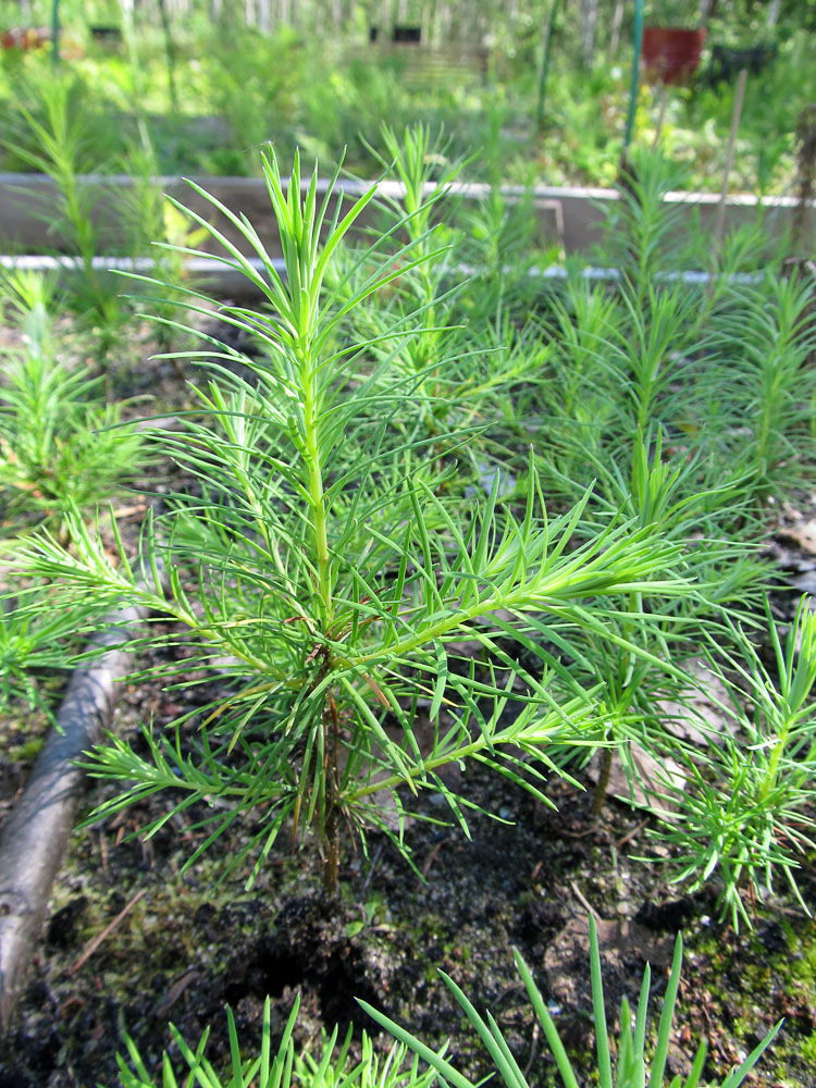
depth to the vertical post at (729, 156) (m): 1.5
